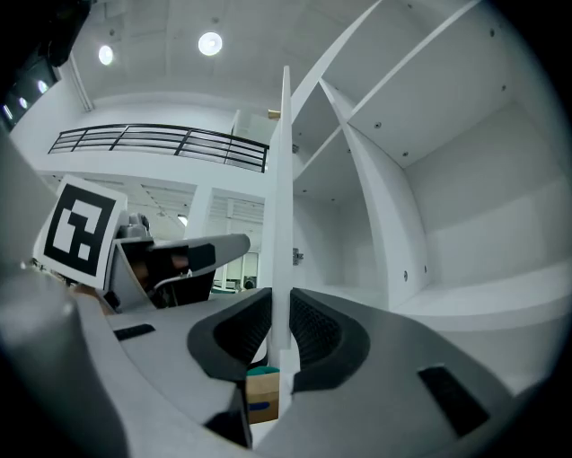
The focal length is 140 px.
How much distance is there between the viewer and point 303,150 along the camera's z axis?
1.796ft

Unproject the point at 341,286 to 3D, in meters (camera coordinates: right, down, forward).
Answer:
(0.185, 0.190, 0.418)

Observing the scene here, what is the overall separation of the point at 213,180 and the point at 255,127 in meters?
2.491

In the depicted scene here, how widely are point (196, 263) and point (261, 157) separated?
2.628 meters

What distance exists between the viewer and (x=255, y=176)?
193.2 centimetres

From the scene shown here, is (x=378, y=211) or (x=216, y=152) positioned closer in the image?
(x=378, y=211)

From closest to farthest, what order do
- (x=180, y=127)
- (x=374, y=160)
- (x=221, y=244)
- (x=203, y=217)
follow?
(x=221, y=244) → (x=374, y=160) → (x=203, y=217) → (x=180, y=127)

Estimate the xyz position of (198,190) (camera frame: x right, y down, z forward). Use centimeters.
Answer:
(-115.6, -49.8, 155.8)

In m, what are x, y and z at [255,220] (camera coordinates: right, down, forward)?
(-0.697, -0.194, 3.046)

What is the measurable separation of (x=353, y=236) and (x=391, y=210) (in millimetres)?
287

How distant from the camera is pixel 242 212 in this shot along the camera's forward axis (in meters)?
2.674

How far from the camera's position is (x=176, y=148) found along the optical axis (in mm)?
1661

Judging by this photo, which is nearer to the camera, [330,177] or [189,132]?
[330,177]

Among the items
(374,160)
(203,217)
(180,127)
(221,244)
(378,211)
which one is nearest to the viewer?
(221,244)

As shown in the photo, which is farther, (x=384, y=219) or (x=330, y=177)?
(x=330, y=177)

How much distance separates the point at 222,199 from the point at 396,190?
7.903 ft

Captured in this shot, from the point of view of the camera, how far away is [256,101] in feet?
8.227

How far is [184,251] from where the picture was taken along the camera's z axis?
0.308ft

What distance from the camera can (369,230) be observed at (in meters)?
0.390

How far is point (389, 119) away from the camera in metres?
0.177

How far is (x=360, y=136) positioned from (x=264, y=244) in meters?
1.517

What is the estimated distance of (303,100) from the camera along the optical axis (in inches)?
15.38

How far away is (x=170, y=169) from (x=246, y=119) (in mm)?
2467
